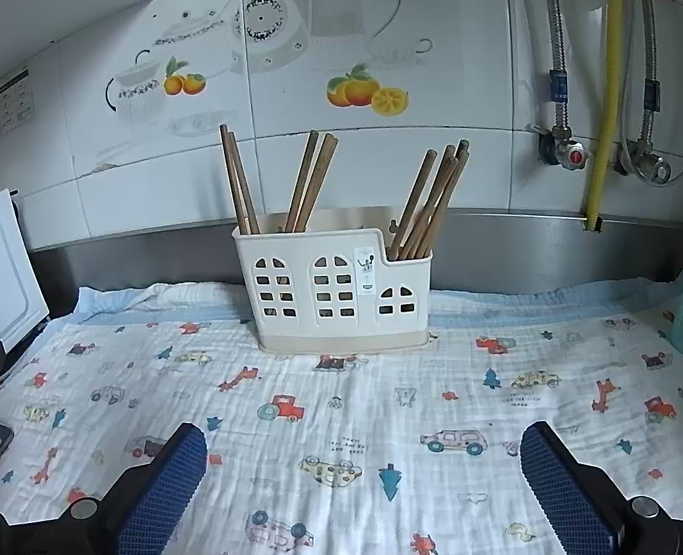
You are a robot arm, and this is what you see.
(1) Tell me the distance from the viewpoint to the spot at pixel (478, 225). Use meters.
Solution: Approximately 0.476 m.
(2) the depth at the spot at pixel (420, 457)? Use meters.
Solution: Approximately 0.286 m.
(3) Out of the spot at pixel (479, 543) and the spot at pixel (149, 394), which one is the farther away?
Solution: The spot at pixel (149, 394).
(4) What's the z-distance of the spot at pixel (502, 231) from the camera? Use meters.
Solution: Approximately 0.473 m.
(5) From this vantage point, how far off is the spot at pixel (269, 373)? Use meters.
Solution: Approximately 0.402 m.
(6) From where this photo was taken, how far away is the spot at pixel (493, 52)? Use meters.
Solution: Approximately 0.403 m.
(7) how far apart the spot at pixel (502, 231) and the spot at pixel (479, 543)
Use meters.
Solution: Approximately 0.374 m.
